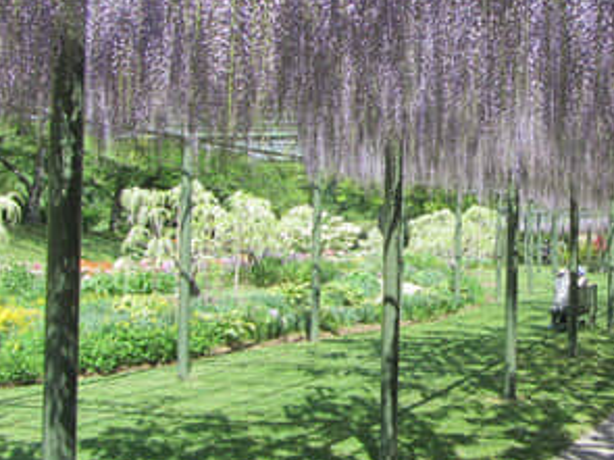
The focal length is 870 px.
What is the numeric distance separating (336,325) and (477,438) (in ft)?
26.5

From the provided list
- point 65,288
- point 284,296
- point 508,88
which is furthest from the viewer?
point 284,296

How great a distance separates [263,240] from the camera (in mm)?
18090

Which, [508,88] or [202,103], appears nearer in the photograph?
[508,88]

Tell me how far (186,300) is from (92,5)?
4204 millimetres

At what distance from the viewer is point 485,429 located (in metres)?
7.13

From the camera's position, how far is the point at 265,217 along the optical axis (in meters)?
17.4

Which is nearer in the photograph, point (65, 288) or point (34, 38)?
point (65, 288)

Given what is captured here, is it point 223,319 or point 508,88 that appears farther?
point 223,319

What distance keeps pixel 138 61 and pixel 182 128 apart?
2122mm

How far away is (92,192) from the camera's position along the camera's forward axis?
32503 millimetres

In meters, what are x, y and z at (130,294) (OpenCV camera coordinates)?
(-3.00, 1.08, 15.98)

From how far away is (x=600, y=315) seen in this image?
1785 centimetres

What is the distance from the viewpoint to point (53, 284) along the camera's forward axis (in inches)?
116

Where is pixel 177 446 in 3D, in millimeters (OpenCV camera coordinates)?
(-900, 1551, 6702)

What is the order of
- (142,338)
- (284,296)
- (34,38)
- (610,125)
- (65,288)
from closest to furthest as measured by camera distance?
(65,288) < (34,38) < (610,125) < (142,338) < (284,296)

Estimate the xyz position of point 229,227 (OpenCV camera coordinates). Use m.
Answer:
(-1.41, -0.06, 17.07)

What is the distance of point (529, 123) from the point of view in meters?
8.29

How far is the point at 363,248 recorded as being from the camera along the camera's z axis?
2896 cm

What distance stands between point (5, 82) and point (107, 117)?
1807 mm

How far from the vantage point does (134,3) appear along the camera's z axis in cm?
576

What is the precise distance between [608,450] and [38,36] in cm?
468

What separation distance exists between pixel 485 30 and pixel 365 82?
1.37m
